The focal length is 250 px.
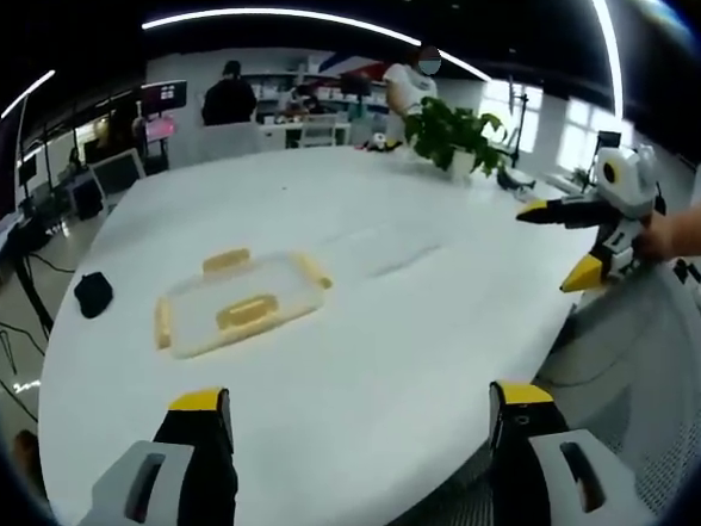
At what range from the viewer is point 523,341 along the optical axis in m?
0.23

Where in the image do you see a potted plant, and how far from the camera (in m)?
(452, 135), 0.692 m

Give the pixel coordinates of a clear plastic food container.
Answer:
[239, 304]

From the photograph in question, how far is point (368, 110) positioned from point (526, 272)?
5043 mm

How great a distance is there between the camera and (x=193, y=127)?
3224 mm

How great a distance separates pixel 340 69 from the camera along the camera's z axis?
426.0 cm

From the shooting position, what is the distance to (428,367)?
206 mm

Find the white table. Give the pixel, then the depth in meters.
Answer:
(367, 342), 0.227 meters

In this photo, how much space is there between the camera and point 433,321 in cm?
25.4

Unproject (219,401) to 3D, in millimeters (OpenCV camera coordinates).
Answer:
(-54, 56, 82)

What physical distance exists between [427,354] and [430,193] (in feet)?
1.69

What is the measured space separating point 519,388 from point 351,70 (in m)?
5.98

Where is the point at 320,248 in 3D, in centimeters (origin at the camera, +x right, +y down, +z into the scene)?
(-4.3, -2.0, 35.7)

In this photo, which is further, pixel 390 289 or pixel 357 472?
pixel 390 289

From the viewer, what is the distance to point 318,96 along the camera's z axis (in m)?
4.31

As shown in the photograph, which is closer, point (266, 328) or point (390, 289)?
point (266, 328)

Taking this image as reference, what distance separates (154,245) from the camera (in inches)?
13.32

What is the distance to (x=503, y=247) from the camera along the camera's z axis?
0.41m

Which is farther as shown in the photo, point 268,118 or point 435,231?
point 268,118

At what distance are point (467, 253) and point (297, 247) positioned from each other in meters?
0.27
